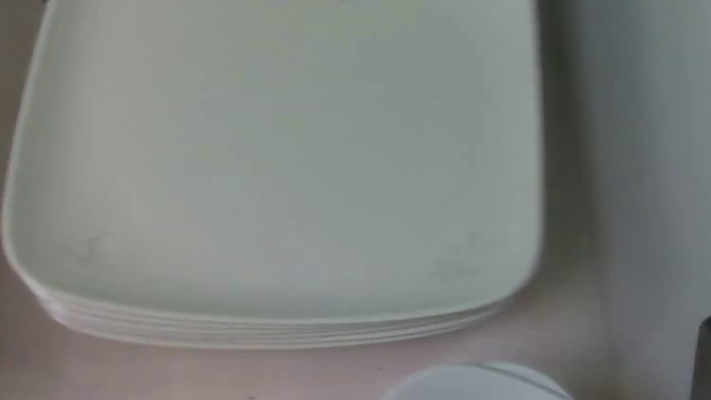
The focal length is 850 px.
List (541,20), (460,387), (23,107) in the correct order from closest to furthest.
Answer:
1. (460,387)
2. (23,107)
3. (541,20)

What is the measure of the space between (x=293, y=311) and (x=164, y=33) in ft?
0.572

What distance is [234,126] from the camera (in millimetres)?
458

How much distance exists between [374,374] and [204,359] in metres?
0.086

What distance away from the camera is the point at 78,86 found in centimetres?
45.4

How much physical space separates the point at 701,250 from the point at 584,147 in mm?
137

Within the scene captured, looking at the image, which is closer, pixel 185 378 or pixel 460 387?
pixel 460 387

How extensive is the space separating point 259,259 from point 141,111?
104 millimetres

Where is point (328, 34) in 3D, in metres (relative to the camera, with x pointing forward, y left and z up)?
(0.487, 0.016, 0.095)

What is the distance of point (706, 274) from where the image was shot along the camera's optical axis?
356 mm

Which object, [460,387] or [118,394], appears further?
[118,394]

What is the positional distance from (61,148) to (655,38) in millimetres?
299

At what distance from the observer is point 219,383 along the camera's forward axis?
436 mm

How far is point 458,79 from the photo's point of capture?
1.569 ft

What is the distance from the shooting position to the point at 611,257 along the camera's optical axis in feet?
1.479

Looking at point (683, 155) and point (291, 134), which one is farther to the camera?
point (291, 134)

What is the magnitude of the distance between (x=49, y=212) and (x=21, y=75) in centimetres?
12.2

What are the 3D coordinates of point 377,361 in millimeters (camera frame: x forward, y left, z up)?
(447, -12, -84)

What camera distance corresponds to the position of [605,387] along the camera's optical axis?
449 mm

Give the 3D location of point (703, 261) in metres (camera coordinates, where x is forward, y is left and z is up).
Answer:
(0.359, -0.151, -0.027)

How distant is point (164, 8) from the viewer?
0.478 metres

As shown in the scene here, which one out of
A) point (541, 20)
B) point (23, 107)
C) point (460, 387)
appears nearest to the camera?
point (460, 387)

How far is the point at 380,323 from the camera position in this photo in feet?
1.326
